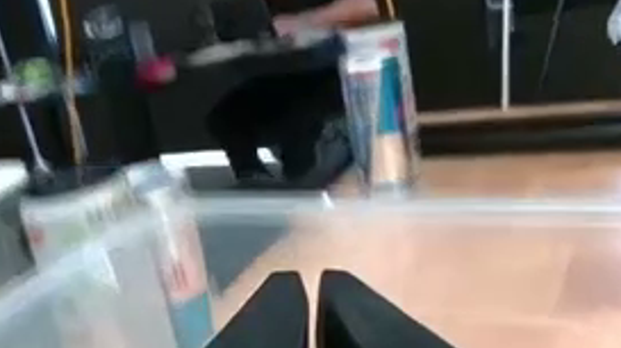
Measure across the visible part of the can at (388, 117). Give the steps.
True span ≈ 6.0 cm
Edges: (348, 125), (413, 113)
Span in pixels = sqrt((413 - 348)^2 + (125 - 113)^2) = 66 px
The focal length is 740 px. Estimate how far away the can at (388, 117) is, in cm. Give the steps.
Distance from the camera = focal length * true span / span in pixels = 740 * 6.0 / 66 = 67.3 cm
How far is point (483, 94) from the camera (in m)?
2.741
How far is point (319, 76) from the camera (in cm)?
246.1
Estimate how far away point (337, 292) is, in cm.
9.7
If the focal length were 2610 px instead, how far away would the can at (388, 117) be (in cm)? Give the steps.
Distance from the camera = focal length * true span / span in pixels = 2610 * 6.0 / 66 = 237.3 cm
